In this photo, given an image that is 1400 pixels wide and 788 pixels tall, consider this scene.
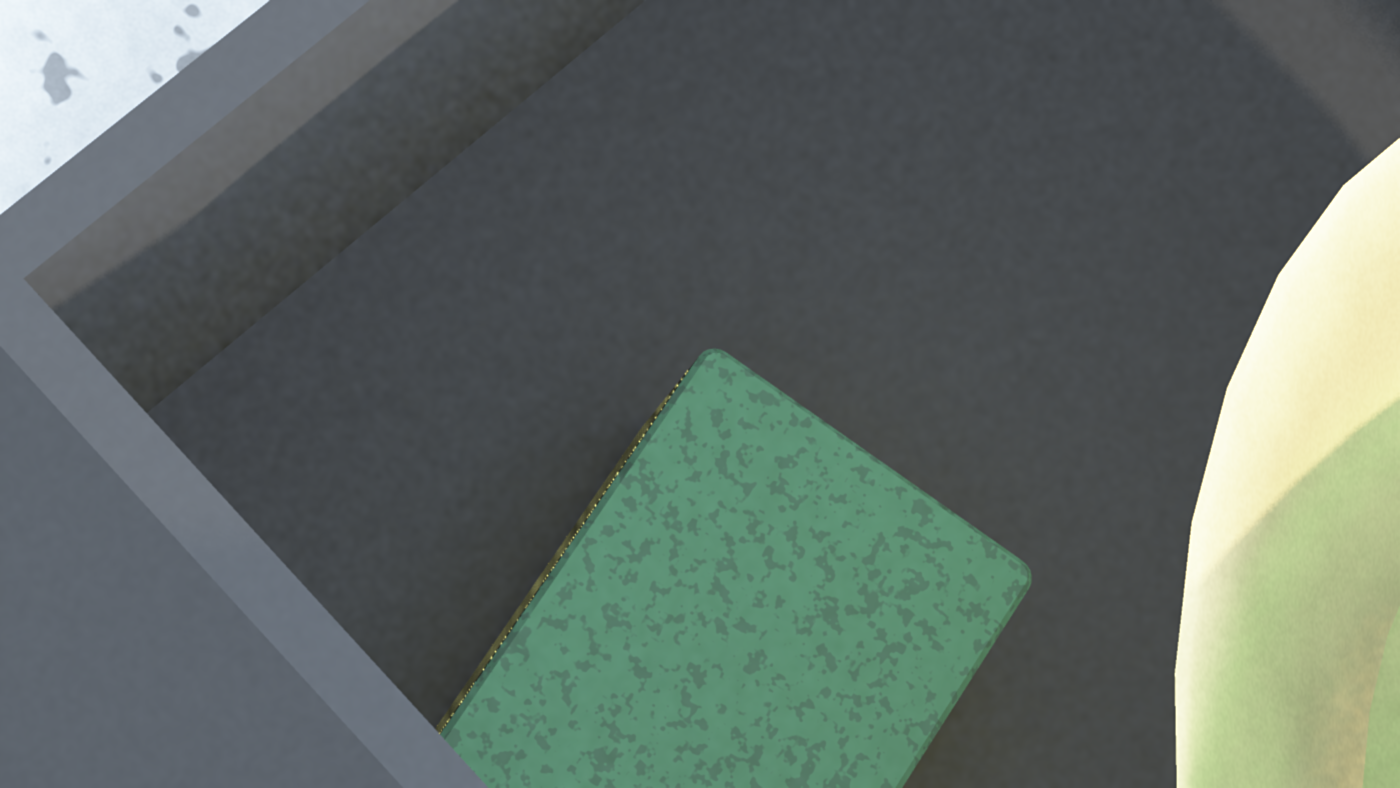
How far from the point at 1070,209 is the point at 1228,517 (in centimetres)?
20.0

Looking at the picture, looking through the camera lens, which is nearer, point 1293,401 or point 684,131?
point 1293,401

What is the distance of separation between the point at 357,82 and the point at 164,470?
9.1 cm

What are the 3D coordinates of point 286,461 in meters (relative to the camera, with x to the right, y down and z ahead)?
(-0.065, 0.011, 0.819)

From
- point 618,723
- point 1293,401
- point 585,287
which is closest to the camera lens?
point 1293,401

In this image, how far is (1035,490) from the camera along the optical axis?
85.0 centimetres

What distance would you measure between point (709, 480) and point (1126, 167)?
0.12 metres

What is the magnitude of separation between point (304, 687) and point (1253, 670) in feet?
0.42

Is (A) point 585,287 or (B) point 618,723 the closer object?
(B) point 618,723

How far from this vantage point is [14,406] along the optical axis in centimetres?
64.8

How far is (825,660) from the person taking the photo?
2.588 feet

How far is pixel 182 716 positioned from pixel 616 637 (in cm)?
11.7

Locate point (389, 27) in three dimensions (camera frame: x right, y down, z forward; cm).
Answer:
(-4.2, -4.9, 69.2)

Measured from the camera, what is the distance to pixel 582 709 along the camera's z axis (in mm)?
777

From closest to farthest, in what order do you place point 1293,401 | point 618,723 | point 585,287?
point 1293,401 → point 618,723 → point 585,287

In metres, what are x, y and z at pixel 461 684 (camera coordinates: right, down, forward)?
(-0.038, 0.046, 0.815)

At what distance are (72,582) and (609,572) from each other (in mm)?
128

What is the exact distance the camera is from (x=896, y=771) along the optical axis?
78.6 centimetres

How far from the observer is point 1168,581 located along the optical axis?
0.85 meters

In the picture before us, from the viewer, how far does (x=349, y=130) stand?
29.04 inches

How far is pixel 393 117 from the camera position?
75.8cm

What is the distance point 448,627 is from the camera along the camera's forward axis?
0.82 m
